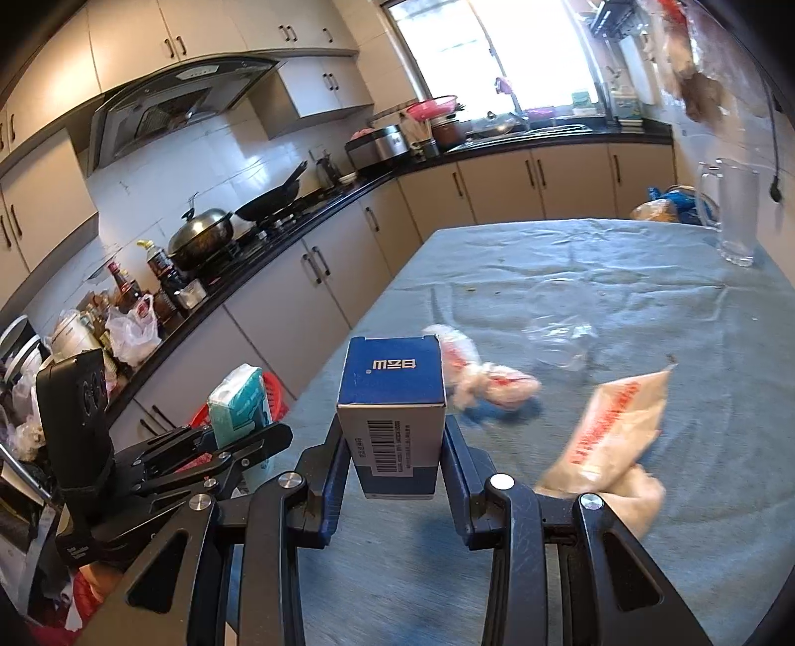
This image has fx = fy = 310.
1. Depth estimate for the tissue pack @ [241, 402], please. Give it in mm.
159 millimetres
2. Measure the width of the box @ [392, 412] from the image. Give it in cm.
3.4 centimetres
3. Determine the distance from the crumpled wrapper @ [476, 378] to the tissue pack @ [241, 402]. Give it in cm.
16.8 centimetres
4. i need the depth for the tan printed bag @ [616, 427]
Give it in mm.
146 millimetres
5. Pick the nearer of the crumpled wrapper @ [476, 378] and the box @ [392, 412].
The box
